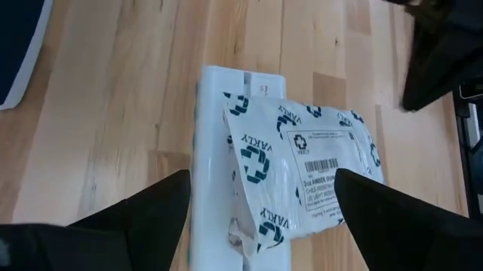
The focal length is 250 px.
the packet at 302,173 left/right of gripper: Right.
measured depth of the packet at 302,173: 17.9 centimetres.
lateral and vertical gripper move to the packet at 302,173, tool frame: Right by 3.3 centimetres, then down by 3.0 centimetres.
